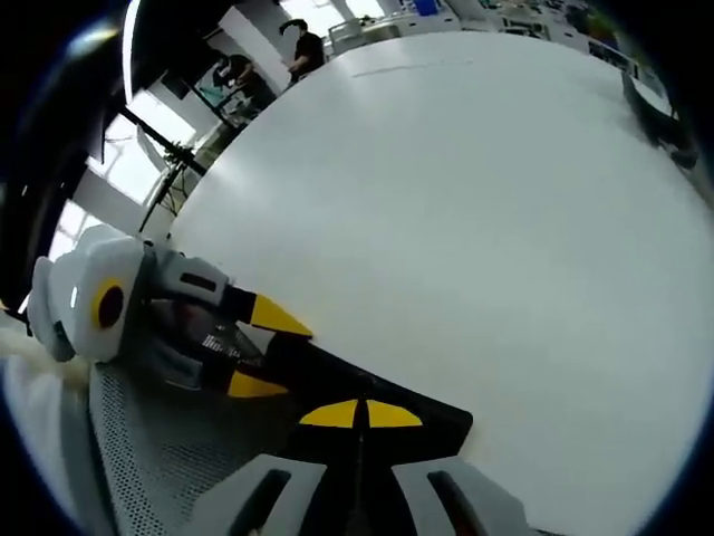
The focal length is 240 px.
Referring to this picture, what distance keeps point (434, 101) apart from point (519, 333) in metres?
0.311

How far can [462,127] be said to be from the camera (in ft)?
0.646

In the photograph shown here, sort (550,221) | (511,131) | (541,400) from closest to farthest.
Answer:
(541,400) < (550,221) < (511,131)

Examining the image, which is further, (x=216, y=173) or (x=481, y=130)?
(x=216, y=173)

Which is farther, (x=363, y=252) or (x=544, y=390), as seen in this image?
(x=363, y=252)

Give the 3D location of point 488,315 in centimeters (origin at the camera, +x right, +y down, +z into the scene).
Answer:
(8.0, 1.7, 13.0)

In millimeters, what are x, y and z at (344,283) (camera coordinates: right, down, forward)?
(-12, -4, 186)

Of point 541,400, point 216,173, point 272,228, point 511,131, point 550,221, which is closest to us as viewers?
point 541,400

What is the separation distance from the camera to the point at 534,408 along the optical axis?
0.313ft

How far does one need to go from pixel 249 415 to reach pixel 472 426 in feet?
0.532

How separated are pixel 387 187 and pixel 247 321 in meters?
0.166

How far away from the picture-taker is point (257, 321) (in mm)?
142

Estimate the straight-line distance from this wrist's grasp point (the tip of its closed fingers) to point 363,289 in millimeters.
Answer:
73

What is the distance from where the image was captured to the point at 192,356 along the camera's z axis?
125 millimetres

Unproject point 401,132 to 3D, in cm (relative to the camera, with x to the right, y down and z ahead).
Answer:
(5.0, -18.6, 23.4)

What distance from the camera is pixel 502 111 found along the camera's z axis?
18.3 cm

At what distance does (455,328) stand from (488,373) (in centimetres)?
3.5

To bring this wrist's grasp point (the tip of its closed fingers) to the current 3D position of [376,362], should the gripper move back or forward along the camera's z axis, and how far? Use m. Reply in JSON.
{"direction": "forward", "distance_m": 0.023}

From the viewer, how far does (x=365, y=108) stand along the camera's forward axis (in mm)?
299

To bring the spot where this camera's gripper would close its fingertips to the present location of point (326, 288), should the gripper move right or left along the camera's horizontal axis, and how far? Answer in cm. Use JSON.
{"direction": "left", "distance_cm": 3.8}

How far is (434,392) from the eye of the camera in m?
0.127

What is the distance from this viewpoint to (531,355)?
10.8 centimetres

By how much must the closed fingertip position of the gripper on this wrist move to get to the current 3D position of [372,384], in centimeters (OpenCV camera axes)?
(-0.4, 0.1, 0.1)

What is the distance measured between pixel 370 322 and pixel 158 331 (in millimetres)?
153

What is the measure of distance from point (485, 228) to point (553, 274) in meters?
0.060

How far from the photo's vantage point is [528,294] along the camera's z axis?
0.122 metres

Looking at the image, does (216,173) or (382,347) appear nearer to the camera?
(382,347)
